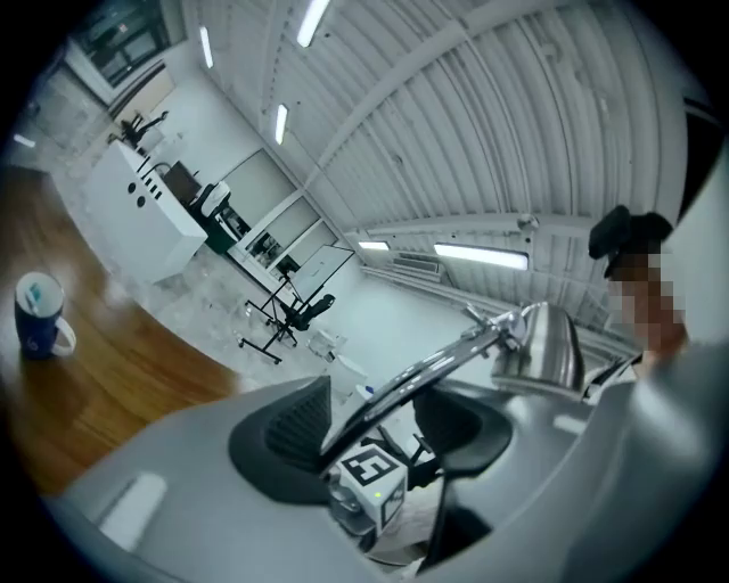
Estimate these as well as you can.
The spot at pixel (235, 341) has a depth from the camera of 1.60 metres.
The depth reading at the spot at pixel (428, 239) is 2.61 metres.
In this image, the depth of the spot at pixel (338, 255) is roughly 2.26 metres.
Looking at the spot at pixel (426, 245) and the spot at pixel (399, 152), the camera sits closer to the spot at pixel (399, 152).
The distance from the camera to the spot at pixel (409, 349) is 2.84 metres.
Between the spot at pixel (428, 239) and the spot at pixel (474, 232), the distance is 0.80 metres.
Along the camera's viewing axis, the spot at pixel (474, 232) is 1.90 metres out.
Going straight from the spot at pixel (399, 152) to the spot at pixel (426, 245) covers 1.51 metres.
